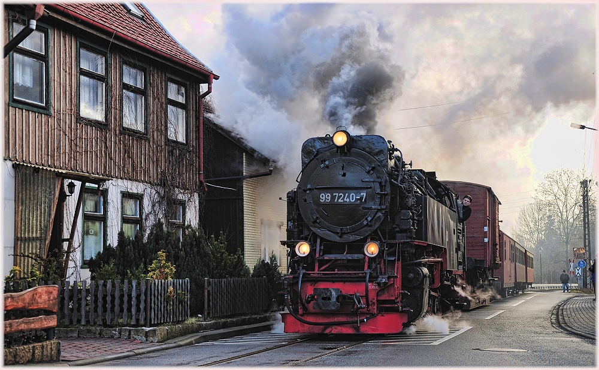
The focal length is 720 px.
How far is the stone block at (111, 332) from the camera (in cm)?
1178.9
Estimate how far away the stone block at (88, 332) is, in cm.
1189.8
